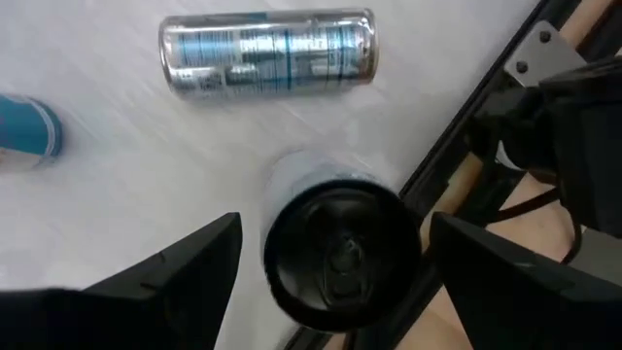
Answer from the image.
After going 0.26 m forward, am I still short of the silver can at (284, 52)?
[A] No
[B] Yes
[A] No
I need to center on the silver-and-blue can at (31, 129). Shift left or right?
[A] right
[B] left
[B] left
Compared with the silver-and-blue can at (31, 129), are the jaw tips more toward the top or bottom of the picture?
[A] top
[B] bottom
[B] bottom
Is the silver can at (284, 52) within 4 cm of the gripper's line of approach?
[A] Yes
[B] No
[B] No
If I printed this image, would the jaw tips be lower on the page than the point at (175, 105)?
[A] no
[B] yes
[B] yes
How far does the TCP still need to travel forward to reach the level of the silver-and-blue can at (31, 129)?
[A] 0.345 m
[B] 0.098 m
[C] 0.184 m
[B] 0.098 m
